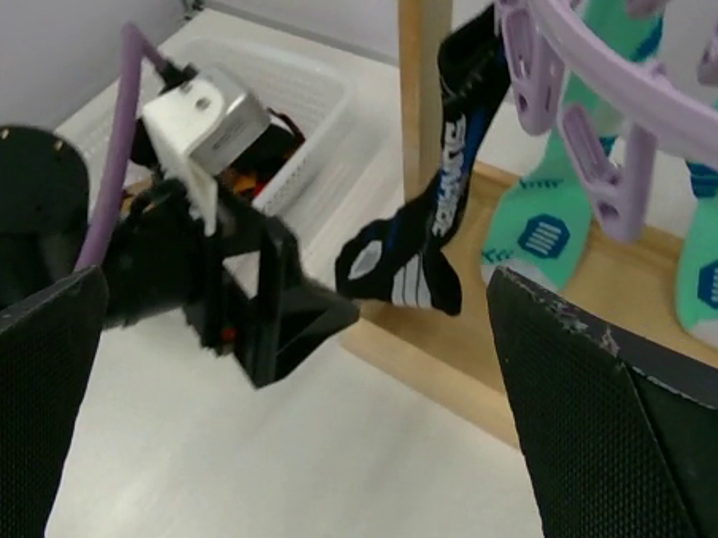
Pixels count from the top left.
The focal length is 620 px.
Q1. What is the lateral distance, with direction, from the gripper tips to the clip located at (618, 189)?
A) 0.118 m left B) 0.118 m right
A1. B)

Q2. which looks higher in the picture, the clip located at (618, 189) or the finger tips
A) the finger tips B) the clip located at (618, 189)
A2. B)

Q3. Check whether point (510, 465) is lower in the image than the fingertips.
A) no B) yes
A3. B)

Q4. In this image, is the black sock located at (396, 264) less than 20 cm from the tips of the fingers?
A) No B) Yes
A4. A)

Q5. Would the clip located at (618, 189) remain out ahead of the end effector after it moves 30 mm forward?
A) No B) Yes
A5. B)

